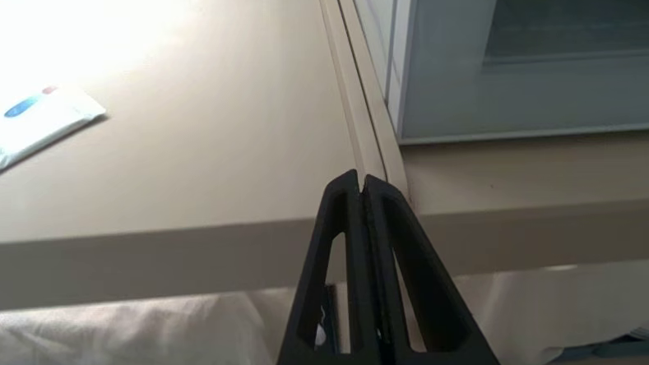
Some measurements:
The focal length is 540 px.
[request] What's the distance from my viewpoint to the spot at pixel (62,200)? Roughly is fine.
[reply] It's about 438mm away.
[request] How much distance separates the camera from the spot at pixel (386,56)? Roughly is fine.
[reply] Estimated at 470mm.
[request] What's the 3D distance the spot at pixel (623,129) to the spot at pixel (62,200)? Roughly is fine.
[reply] It comes to 491mm.
